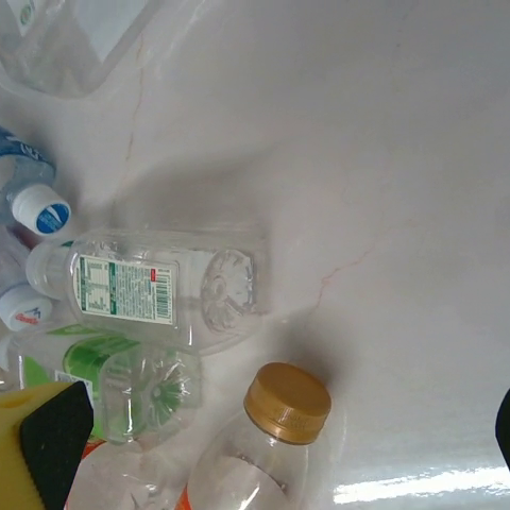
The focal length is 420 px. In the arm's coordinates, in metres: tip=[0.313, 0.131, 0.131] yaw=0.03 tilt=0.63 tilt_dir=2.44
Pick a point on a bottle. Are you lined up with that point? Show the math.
Bottle: at (253, 468)
Where the gripper would land if lowered straight down: (410, 313)
Gap right in the image ~ -0.060 m
Gap up in the image ~ -0.072 m
Image right, in the arm's axes = (cos(yaw), sin(yaw)) = (cos(0.03), sin(0.03)) = (1.000, 0.030)
Image up, in the arm's axes = (-sin(yaw), cos(yaw)) = (-0.030, 1.000)
Move = gap right * image right + gap up * image up = -0.060 * (1.000, 0.030) + (-0.072) * (-0.030, 1.000) = (-0.058, -0.074) m
Target = tip + move = (0.313, 0.131) + (-0.058, -0.074) = (0.255, 0.057) m
Length of the move = sqrt((-0.058)**2 + (-0.074)**2) = 0.094 m
Lined up (within 0.02 m)? 0.094 >= 0.02, so no
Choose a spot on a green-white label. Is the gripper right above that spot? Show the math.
Green-white label: at (112, 289)
Where the gripper would land if lowered straight down: (410, 313)
Gap right in the image ~ -0.133 m
Gap up in the image ~ 0.009 m
Image right, in the arm's axes = (cos(yaw), sin(yaw)) = (cos(0.03), sin(0.03)) = (1.000, 0.030)
Image up, in the arm's axes = (-sin(yaw), cos(yaw)) = (-0.030, 1.000)
Move = gap right * image right + gap up * image up = -0.133 * (1.000, 0.030) + 0.009 * (-0.030, 1.000) = (-0.133, 0.005) m
Target = tip + move = (0.313, 0.131) + (-0.133, 0.005) = (0.180, 0.136) m
Length of the move = sqrt((-0.133)**2 + 0.005**2) = 0.133 m
Lined up (within 0.02 m)? 0.133 >= 0.02, so no
